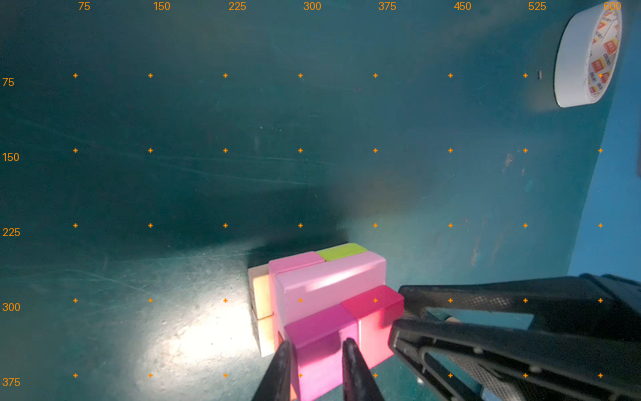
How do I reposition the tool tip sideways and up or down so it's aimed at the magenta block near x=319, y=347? I'd say 0.002 meters right and 0.000 meters up.
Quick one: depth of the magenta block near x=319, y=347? Estimated at 0.094 meters.
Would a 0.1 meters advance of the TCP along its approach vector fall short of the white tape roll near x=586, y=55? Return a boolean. True
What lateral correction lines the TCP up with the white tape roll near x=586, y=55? 0.280 meters right.
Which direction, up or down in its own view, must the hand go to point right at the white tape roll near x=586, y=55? Shift up, then it points at the white tape roll near x=586, y=55.
